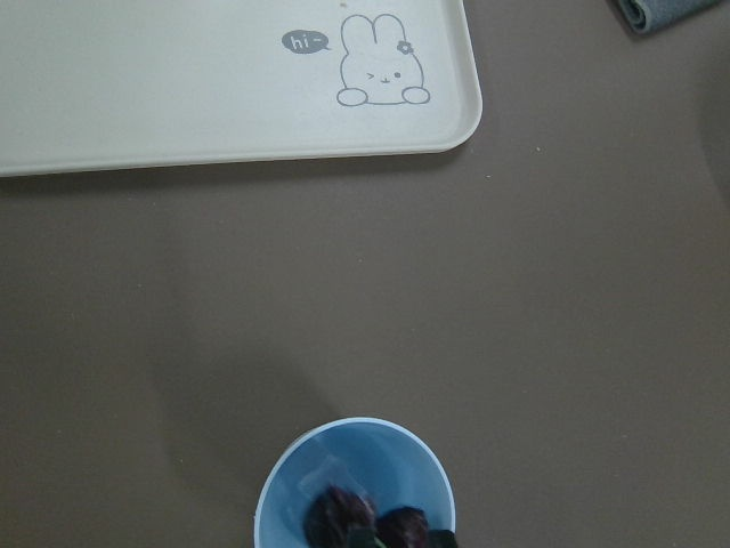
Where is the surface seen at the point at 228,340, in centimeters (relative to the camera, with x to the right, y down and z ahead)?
(-7.3, 3.4, 28.3)

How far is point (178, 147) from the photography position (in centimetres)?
29.6

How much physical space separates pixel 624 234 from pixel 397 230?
15.4 cm

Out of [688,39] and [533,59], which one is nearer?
[533,59]

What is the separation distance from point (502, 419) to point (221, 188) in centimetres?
20.7

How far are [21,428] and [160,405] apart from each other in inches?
2.52

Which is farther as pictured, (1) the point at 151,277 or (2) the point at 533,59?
(2) the point at 533,59

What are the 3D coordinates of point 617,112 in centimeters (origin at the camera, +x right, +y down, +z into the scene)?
(17.4, -11.4, 36.7)

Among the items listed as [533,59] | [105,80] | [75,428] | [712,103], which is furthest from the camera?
[712,103]

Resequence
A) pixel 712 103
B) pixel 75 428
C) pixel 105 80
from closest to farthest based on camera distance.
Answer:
pixel 75 428 < pixel 105 80 < pixel 712 103

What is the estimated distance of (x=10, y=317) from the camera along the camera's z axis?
0.263 m

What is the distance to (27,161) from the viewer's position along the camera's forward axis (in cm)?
27.8

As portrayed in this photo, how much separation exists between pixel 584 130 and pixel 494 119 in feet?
0.215

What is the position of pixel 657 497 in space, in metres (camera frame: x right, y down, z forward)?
(0.175, 0.132, 0.316)

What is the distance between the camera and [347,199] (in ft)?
1.026

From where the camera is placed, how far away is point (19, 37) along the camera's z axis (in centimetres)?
29.0

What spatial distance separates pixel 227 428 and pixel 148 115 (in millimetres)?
177

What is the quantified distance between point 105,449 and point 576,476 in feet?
0.843

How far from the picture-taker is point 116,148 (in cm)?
28.9

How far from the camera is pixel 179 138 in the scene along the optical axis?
29.7 centimetres

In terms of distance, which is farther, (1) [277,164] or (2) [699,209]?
(2) [699,209]

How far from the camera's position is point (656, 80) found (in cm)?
37.9

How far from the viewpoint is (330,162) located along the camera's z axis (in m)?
0.315
